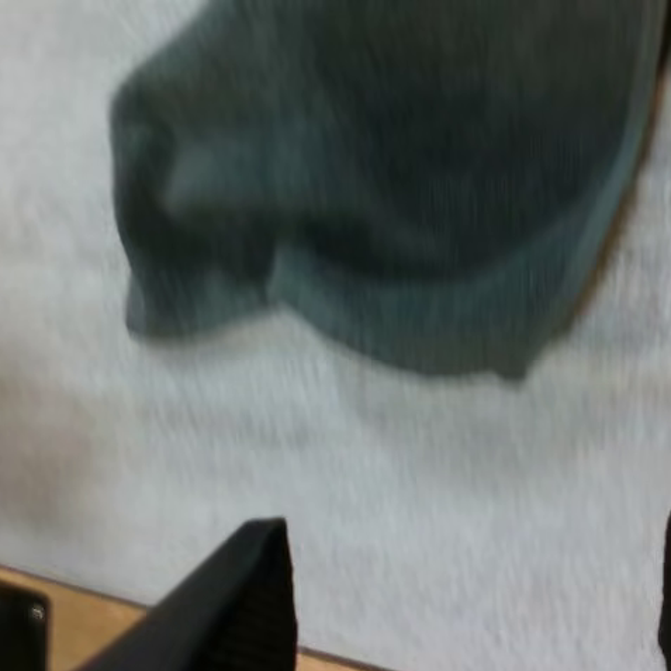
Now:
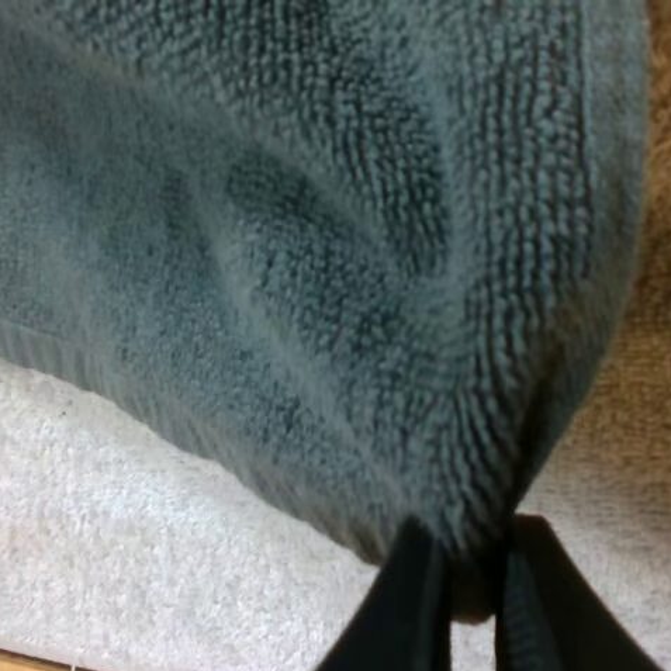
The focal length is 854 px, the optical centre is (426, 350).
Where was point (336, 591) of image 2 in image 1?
[490, 590]
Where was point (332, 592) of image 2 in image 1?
[487, 591]
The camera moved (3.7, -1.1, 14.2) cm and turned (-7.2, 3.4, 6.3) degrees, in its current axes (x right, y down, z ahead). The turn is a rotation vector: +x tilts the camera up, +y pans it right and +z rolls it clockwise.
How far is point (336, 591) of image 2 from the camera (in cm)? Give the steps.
Match in image 1: (490, 590)
Lens distortion: small
Without the rotation = (490, 590) rotated by (7.2, -3.4, -6.3) degrees = (458, 472)
Parallax in x = 458 − 336 = 122 px
Pixels from centre = 458 − 426 = 32 px
Depth = (focal length × move right − pixels from centre × move ahead) ÷ parallax = (854 × 3.7 − 32 × 14.2) ÷ 122 = (3159.8 − 454.4) ÷ 122 = 2705.4 ÷ 122 = 22.2 cm
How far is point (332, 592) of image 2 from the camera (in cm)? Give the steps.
Match in image 1: (487, 591)
Lens distortion: small
Without the rotation = (487, 591) rotated by (7.2, -3.4, -6.3) degrees = (455, 473)
Parallax in x = 455 − 332 = 123 px
Pixels from centre = 455 − 426 = 29 px
Depth = (focal length × move right − pixels from centre × move ahead) ÷ parallax = (854 × 3.7 − 29 × 14.2) ÷ 123 = (3159.8 − 411.8) ÷ 123 = 2748 ÷ 123 = 22.3 cm
